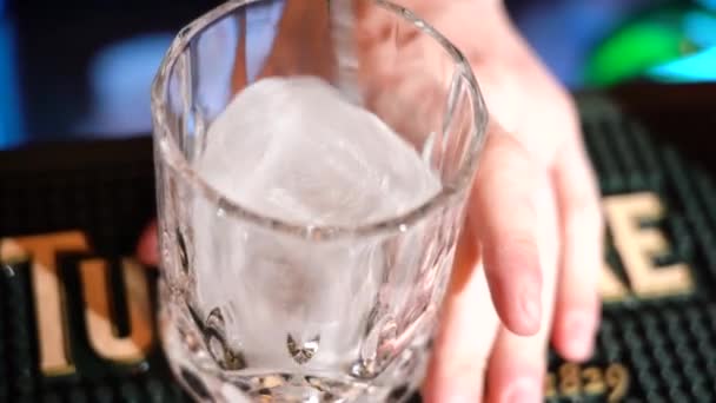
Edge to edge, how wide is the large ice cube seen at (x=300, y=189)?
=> About 6.0 centimeters
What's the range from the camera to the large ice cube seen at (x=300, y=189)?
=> About 30.9 centimeters
